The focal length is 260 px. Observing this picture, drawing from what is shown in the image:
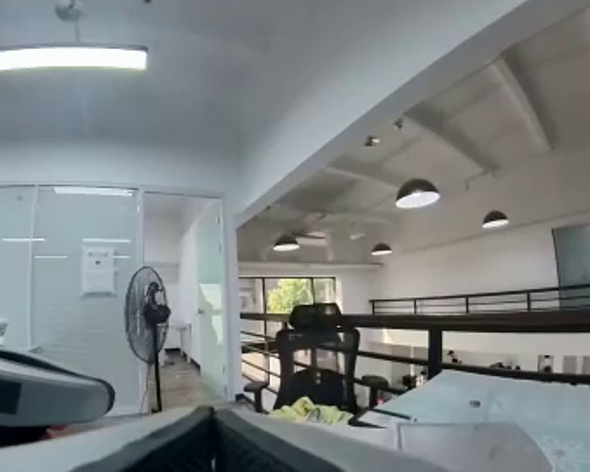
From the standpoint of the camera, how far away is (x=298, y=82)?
2239mm

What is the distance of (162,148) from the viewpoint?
2.764m

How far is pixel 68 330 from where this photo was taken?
175.4 centimetres

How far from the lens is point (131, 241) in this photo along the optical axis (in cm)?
233.2

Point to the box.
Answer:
[482, 455]

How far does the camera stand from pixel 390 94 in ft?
4.881

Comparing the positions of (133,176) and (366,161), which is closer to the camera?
(133,176)

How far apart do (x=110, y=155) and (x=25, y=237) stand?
129.2cm

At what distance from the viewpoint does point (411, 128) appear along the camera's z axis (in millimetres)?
4266

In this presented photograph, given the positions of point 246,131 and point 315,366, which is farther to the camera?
point 246,131

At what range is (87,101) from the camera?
217.5cm

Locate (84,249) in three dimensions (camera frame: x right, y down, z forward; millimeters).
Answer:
(-2042, 73, 2032)

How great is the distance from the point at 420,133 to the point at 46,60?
4962mm

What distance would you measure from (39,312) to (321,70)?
3.307 m

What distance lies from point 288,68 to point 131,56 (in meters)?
1.369

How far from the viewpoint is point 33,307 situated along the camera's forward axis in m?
1.606

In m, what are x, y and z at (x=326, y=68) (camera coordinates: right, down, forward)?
(0.294, -1.271, 1.962)

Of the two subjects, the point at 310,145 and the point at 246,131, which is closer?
the point at 310,145
